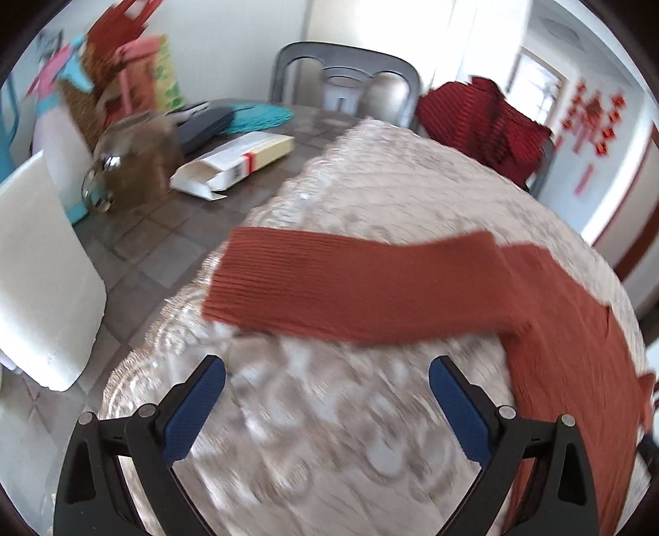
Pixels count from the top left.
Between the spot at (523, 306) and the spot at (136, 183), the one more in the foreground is the spot at (523, 306).
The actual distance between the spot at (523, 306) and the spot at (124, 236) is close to 0.307 m.
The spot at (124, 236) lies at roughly 0.155 m from the camera.
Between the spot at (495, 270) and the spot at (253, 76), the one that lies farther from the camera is the spot at (253, 76).
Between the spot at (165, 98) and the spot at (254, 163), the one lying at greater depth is the spot at (165, 98).
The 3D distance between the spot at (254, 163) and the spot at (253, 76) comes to 0.657 m.
